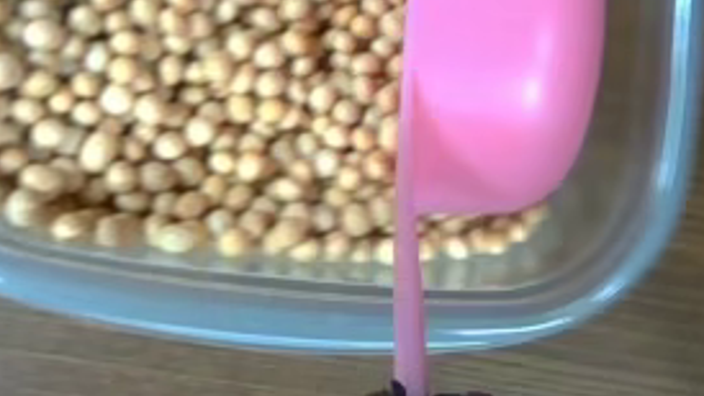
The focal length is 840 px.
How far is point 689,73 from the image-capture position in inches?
6.40

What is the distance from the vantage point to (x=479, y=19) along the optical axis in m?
0.12

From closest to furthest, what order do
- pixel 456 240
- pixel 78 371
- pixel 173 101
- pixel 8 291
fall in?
pixel 8 291 < pixel 173 101 < pixel 456 240 < pixel 78 371

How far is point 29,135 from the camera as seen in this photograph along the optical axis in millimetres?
168

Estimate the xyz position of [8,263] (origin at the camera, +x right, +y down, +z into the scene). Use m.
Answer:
(-0.060, 0.011, 0.154)

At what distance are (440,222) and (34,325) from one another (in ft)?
0.35

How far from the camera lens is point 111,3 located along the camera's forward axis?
0.17 meters

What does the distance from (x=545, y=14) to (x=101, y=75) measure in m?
0.10

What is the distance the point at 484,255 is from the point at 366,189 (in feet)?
0.10

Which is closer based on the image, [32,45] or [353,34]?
[32,45]

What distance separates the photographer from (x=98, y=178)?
0.17m

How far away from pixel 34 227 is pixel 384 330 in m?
0.07

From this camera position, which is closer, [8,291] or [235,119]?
[8,291]

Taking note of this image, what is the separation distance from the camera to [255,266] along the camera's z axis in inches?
6.78

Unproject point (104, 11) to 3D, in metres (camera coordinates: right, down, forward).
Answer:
(-0.049, -0.038, 0.169)

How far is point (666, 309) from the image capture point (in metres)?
0.24

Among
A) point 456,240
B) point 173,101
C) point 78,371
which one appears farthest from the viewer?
point 78,371

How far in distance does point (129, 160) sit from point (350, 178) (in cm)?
4.7

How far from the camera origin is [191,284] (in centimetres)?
16.3

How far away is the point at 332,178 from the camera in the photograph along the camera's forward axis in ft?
0.62

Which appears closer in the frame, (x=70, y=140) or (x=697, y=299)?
(x=70, y=140)

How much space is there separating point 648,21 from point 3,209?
133 millimetres

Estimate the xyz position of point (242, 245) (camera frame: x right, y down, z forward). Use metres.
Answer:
(-0.022, 0.009, 0.176)
